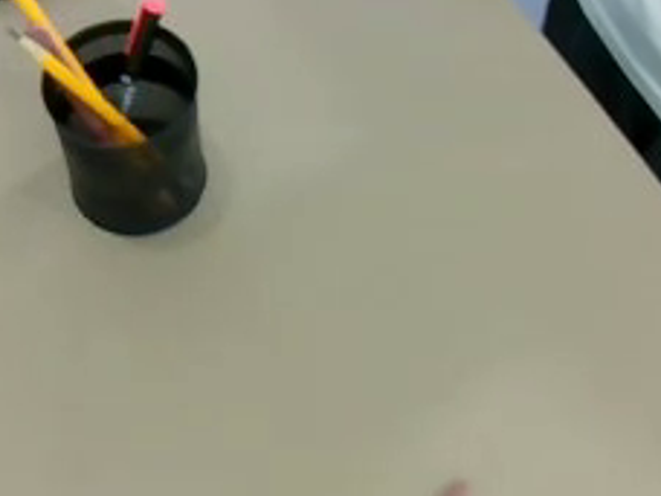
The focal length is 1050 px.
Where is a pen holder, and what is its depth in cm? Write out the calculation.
Location: (131, 189)
Endpoints: (114, 21), (132, 232)
Apparent span = √((132 − 114)² + (232 − 21)²) = 212 px
Physical span ≈ 12.0 cm
Distance from the camera = focal length × physical span / apparent span = 1050 × 12.0 / 212 = 59.4 cm
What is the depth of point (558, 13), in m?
0.902
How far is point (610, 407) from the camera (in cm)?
56.7
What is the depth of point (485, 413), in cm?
56.7
